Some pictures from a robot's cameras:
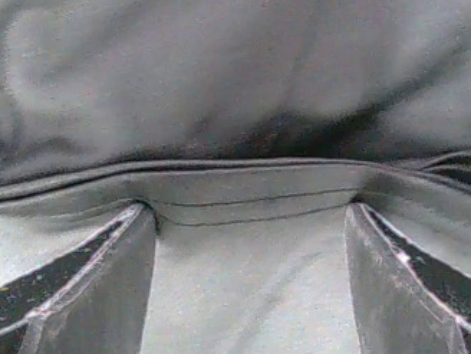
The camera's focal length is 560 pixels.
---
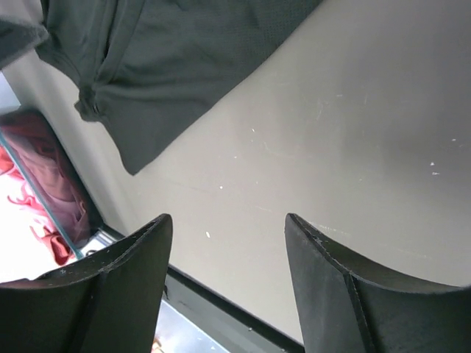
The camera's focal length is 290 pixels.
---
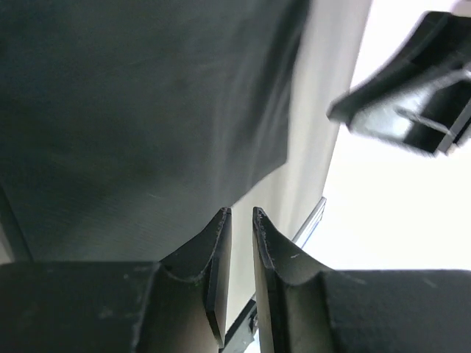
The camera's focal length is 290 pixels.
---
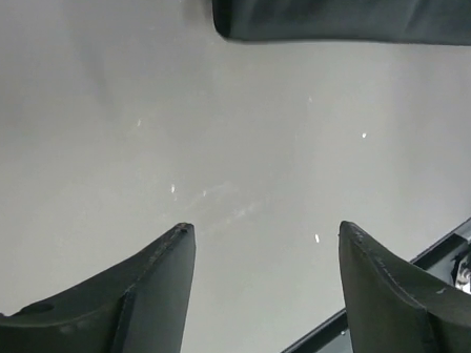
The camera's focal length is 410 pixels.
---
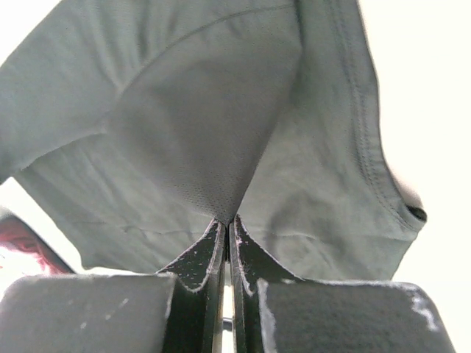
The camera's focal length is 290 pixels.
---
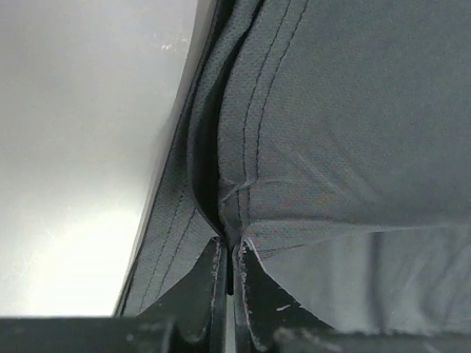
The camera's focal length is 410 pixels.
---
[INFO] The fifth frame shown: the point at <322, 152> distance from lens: 8.0 inches
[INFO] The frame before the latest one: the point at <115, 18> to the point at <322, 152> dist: 7.2 inches
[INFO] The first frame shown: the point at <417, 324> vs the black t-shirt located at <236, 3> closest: the point at <417, 324>
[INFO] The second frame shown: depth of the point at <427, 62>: 4.7 inches
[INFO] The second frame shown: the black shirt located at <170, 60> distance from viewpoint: 8.6 inches
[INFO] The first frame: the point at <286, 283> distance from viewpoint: 6.9 inches
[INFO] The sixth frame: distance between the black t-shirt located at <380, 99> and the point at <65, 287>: 6.1 inches
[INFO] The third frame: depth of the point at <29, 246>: 4.7 inches
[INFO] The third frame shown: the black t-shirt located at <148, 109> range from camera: 5.7 inches
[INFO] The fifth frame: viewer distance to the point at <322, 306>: 1.2 inches
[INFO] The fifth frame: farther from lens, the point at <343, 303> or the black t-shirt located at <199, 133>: the black t-shirt located at <199, 133>
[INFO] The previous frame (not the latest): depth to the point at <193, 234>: 13.5 inches
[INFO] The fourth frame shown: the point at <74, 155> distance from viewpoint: 7.8 inches
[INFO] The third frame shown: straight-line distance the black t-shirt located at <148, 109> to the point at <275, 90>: 5.9 inches
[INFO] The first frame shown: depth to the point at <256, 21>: 5.1 inches
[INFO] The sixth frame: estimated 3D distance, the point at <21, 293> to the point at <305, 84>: 5.4 inches
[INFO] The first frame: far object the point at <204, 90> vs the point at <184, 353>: the point at <184, 353>
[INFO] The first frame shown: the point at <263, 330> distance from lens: 7.4 inches
